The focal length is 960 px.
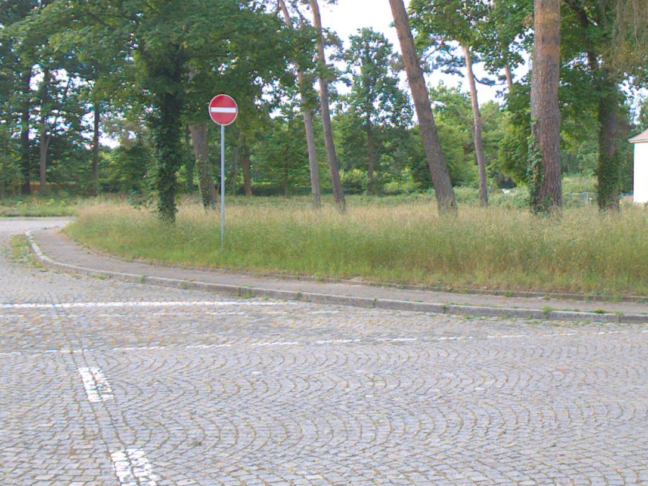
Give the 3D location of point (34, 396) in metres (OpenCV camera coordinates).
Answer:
(-2.19, 1.10, 7.55)

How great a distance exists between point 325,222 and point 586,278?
6.16 m

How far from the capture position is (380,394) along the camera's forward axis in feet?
24.9

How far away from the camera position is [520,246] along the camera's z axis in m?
15.8

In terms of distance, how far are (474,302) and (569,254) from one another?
2.27 meters

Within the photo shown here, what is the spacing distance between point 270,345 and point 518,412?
12.3ft

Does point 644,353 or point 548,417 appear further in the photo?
point 644,353

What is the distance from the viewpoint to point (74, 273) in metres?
20.2

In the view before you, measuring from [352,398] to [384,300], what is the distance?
708cm

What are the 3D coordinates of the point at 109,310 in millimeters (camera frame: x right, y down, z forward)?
(-2871, 861, 13237)

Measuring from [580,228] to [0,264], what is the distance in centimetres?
1327

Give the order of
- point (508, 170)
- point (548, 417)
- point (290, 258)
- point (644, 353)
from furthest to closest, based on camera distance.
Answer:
point (508, 170) → point (290, 258) → point (644, 353) → point (548, 417)

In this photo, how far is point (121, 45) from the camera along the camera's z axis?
21.9 m

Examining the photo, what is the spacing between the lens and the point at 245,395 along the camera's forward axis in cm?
756

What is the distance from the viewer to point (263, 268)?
59.1 ft

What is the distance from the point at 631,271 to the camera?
14.7m

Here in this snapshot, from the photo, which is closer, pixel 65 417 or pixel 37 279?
pixel 65 417

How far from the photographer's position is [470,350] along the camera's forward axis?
975 centimetres

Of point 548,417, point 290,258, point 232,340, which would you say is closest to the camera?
point 548,417

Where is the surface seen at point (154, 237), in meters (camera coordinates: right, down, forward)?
(-3.81, -0.13, 22.07)

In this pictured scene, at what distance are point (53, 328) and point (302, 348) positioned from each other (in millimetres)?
3224

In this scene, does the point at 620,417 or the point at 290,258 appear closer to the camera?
the point at 620,417

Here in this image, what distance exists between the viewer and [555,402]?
23.7 ft
